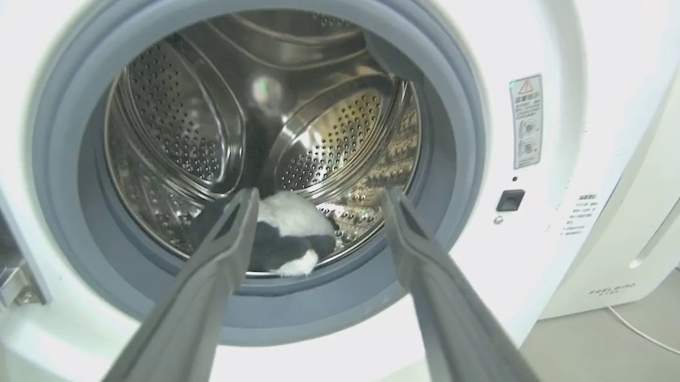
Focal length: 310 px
<question>depth check: the surface at (125,239) beyond the surface at (331,58)?</question>
<answer>No.</answer>
<question>How far away does the surface at (445,199) sit from the point where this was shot? Say it as you would aloud.</question>
<answer>Twenty-nine centimetres.</answer>
<question>Measure the surface at (503,20) to the surface at (276,90), straight line. Say it as you would aloud.</question>
<answer>Forty-four centimetres.</answer>
